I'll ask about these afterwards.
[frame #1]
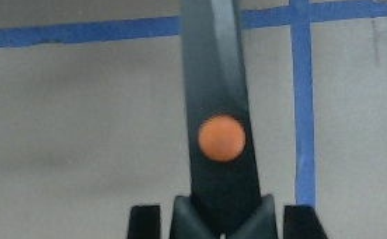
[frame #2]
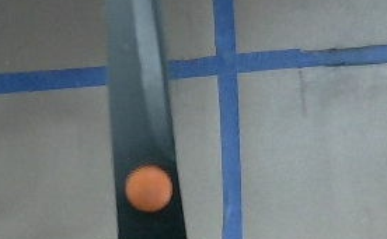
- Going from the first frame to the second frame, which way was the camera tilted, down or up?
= up
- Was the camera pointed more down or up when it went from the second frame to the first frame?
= down
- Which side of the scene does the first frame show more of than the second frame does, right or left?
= left
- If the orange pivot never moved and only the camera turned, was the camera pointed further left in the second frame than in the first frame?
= no
